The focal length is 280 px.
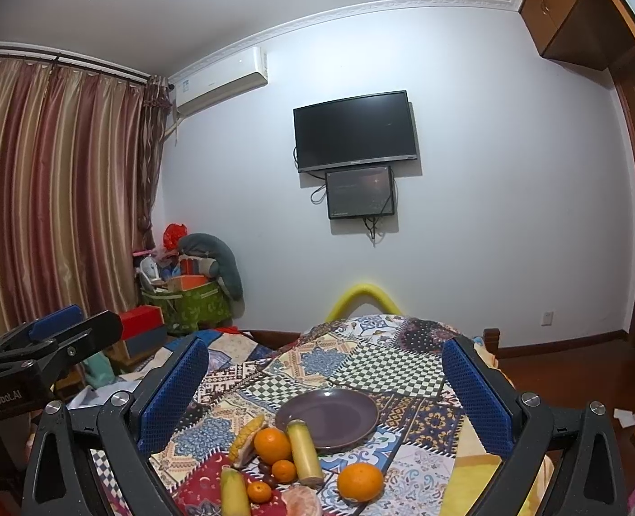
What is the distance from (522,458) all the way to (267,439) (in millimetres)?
411

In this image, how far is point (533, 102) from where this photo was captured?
1151 millimetres

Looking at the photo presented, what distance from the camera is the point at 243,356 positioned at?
1.146 metres

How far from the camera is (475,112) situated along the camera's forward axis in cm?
131.0

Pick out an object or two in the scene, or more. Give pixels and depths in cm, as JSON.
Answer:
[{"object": "lone orange", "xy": [360, 481], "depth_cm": 26.8}, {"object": "empty dark purple plate", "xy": [327, 415], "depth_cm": 47.8}]

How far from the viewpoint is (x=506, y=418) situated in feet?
0.196

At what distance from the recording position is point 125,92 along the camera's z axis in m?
1.615

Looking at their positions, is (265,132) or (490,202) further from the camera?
(265,132)

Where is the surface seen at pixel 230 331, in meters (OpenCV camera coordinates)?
(-0.425, 0.358, 1.294)

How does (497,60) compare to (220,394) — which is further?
(497,60)

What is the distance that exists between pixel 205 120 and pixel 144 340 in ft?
5.583

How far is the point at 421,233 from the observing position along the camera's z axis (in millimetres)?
1541

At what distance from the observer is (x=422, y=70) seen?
1368 mm

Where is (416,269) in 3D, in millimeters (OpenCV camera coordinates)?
(585, 65, 1582)

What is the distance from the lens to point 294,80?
1.646 meters

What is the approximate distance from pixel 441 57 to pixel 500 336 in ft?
5.972

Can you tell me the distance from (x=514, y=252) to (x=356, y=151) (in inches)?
43.79
